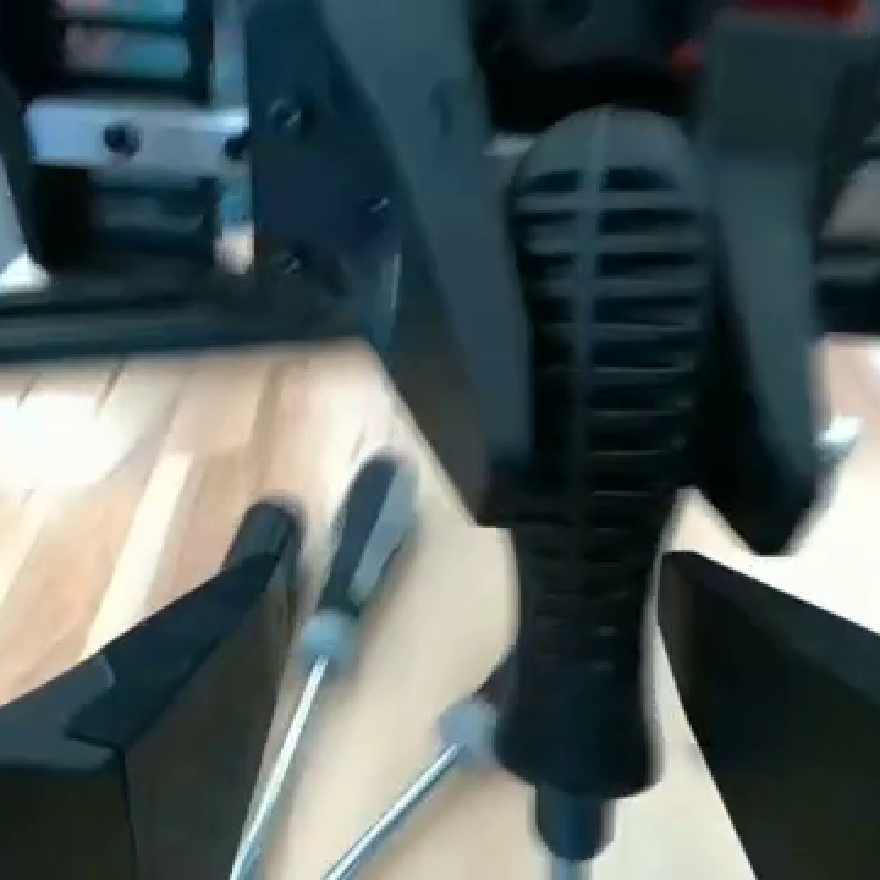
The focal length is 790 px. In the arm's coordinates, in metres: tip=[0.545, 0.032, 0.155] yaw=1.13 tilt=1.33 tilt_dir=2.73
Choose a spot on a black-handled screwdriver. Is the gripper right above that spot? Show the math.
Black-handled screwdriver: pixel (597, 367)
Where the gripper would land: (478, 576)
Error right in the image ≈ 0.014 m
Error up in the image ≈ -0.008 m (measured in the arm's xy plane; from this camera angle, the point appears above the landing spot)
Image right, in the arm's axes = (cos(yaw), sin(yaw)) = (cos(1.13), sin(1.13)) = (0.427, 0.904)
Image up, in the arm's axes = (-sin(yaw), cos(yaw)) = (-0.904, 0.427)
Move = error right · image right + error up · image up = 0.014 · (0.427, 0.904) + (-0.008) · (-0.904, 0.427) = (0.013, 0.009) m
New position = tip + move = (0.545, 0.032) + (0.013, 0.009) = (0.558, 0.041) m
Distance to move = √(0.013² + 0.009²) = 0.016 m
Lined up (within 0.02 m)? 0.016 < 0.02, so yes
